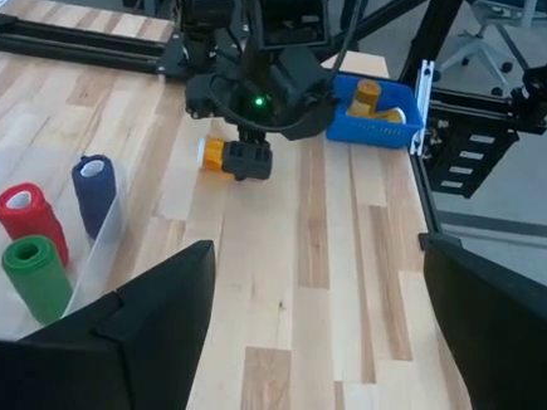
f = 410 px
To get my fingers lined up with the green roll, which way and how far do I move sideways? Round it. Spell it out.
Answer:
Left by twenty-two centimetres.
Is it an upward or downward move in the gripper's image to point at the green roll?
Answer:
Down.
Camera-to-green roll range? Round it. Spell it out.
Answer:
Thirty-three centimetres.
